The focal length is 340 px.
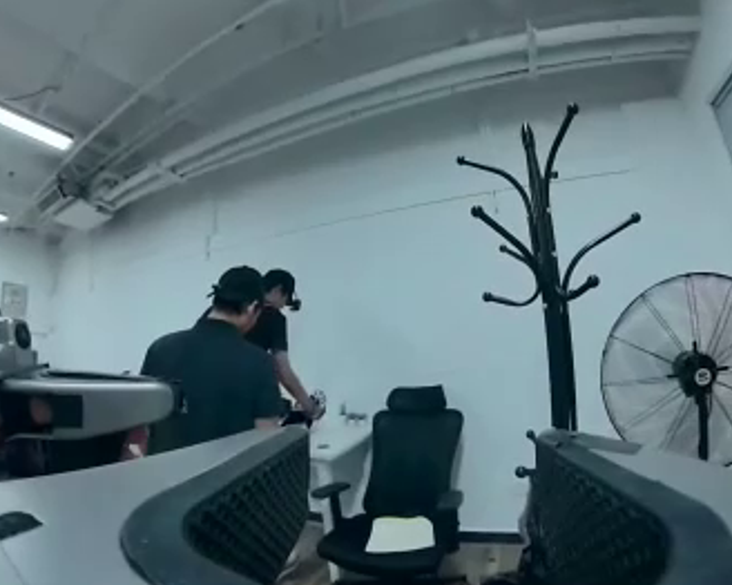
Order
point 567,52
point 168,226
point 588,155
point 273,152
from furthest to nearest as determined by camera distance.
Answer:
point 168,226 → point 273,152 → point 588,155 → point 567,52

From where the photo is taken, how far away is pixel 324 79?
2282 mm

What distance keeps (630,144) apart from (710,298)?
1.183 metres

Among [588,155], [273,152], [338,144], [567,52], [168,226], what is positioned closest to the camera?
[567,52]

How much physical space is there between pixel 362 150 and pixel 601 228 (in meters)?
1.717

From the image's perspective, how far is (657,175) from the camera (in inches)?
56.01

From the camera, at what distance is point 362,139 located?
2376 mm

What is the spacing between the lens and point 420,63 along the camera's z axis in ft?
5.093

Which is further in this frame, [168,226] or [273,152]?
[168,226]

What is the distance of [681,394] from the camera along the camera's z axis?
958 mm

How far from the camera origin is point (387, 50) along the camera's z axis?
210.2 cm

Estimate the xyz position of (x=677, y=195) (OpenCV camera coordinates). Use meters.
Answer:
(1.745, -0.528, 1.359)

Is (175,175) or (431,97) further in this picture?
(175,175)

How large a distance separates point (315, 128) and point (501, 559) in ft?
9.429

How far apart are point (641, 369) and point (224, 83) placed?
3186 millimetres

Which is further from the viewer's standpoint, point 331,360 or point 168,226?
point 168,226

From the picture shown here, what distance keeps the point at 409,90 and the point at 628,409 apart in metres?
1.982

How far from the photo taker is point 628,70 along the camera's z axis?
1.525 metres

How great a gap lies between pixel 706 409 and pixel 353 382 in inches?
73.88

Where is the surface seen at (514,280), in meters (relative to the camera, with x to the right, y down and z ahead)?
(0.836, -0.062, 1.771)

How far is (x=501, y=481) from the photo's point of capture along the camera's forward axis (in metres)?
1.683

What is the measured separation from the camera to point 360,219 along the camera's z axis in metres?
2.278

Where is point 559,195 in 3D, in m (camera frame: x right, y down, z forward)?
(1.119, -0.562, 1.696)
